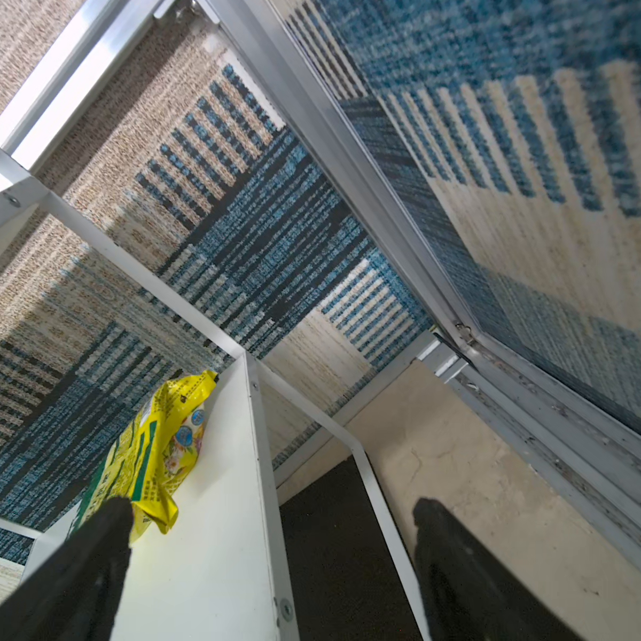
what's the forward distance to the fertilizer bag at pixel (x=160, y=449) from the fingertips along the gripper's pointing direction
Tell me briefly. About 9.8 cm along the axis.
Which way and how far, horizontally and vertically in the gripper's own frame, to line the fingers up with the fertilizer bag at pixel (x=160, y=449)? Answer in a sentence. You'd move 6.8 cm to the left and 7.5 cm down.
